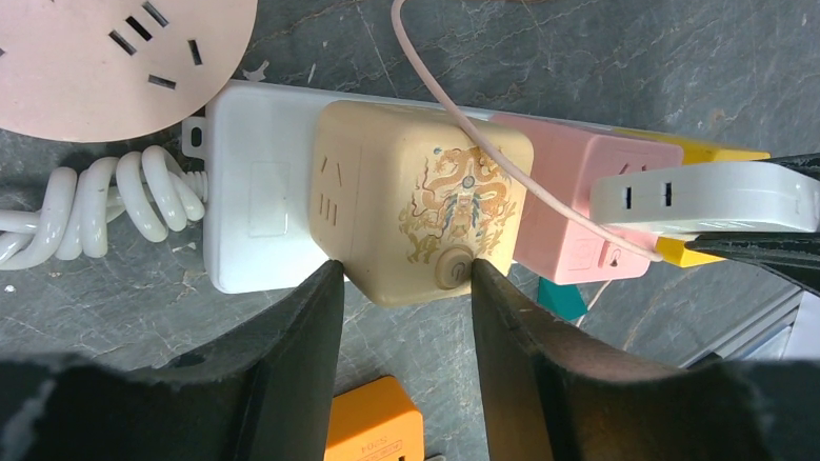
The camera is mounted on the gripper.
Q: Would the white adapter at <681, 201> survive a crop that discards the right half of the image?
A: no
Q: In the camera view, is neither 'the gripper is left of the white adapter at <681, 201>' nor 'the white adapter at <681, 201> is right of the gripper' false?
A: yes
